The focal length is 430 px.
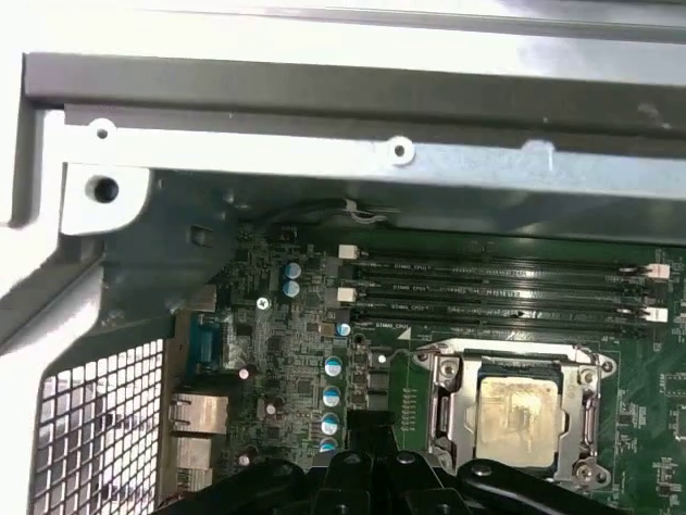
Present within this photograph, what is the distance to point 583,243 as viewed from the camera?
21.8cm

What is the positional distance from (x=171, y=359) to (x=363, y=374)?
0.091 metres

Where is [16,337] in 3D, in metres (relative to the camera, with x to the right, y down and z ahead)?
(-0.067, 0.016, 0.086)

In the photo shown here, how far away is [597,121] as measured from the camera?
7.0 centimetres

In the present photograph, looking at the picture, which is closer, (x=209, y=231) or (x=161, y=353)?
(x=209, y=231)

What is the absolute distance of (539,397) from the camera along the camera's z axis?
0.209 m

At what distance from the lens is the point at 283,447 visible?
216 millimetres

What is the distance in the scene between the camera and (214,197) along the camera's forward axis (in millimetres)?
144

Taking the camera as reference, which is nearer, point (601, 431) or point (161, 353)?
point (161, 353)

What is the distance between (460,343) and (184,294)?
0.444ft

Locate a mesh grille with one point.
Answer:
(92, 431)

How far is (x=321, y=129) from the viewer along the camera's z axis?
0.071 metres

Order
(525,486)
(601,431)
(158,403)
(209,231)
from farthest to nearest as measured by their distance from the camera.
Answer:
1. (601,431)
2. (158,403)
3. (209,231)
4. (525,486)

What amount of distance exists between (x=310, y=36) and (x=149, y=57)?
0.199 metres

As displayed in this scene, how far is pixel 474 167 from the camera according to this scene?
0.235 feet

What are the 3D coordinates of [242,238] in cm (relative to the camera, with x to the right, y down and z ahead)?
(-5.1, -1.0, 22.0)

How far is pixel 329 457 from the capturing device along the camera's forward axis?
11.8 centimetres

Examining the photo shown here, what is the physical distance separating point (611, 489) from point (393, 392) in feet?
0.396
